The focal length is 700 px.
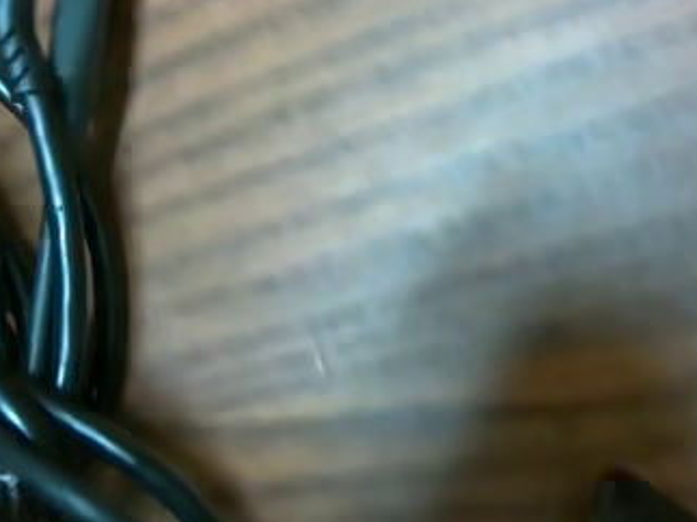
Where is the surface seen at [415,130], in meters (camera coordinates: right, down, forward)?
(0.010, -0.020, 0.108)

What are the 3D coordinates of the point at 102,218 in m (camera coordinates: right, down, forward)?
(-0.042, -0.007, 0.118)

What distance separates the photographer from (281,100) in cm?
11.4

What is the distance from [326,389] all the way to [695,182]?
0.06 m

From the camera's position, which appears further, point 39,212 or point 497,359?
point 39,212

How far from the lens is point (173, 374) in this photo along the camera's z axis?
116mm

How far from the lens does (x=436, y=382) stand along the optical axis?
10.5cm

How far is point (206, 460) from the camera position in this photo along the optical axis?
11.4 cm

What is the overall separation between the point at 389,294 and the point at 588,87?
0.04 m

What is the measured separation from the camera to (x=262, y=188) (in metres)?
0.11

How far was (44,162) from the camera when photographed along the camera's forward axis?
0.10m

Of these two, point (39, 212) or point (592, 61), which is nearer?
point (592, 61)

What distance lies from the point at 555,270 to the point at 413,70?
38 millimetres

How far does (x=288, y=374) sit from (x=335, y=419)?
0.40 inches

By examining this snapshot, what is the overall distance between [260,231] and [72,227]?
2.9 centimetres

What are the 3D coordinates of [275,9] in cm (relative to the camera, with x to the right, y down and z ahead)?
(-1.2, -4.2, 11.5)

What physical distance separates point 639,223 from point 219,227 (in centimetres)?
6.4

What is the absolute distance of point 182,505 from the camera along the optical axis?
0.10 meters

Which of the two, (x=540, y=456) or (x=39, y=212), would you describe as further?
(x=39, y=212)

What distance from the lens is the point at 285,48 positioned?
4.49 inches

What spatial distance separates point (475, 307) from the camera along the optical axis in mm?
105
